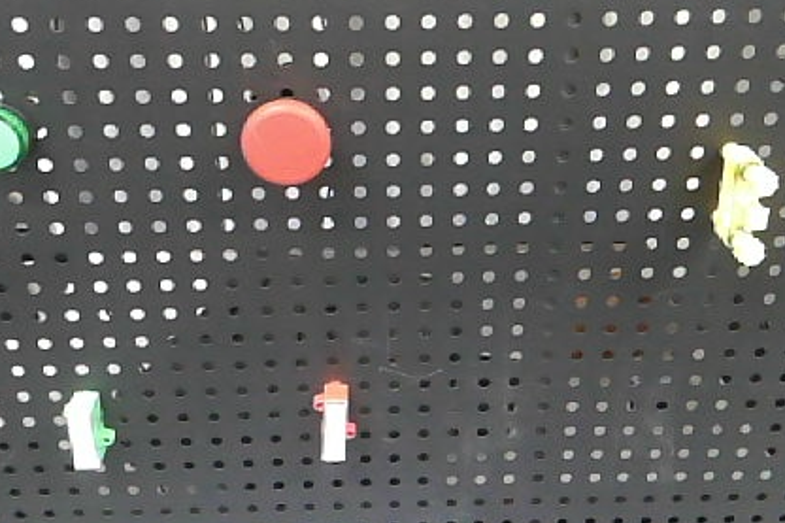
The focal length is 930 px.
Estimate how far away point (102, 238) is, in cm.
43.8
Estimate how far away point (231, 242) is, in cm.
44.4
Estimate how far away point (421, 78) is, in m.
0.41
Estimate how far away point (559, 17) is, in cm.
40.4
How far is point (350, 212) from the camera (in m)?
0.44
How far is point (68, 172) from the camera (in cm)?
42.5
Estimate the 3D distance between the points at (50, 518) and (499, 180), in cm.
31.3
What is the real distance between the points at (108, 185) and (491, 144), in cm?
17.7
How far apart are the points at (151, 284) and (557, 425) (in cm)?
22.4
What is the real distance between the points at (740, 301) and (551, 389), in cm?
10.6
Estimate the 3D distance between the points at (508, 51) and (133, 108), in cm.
16.8
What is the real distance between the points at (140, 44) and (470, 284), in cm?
19.0
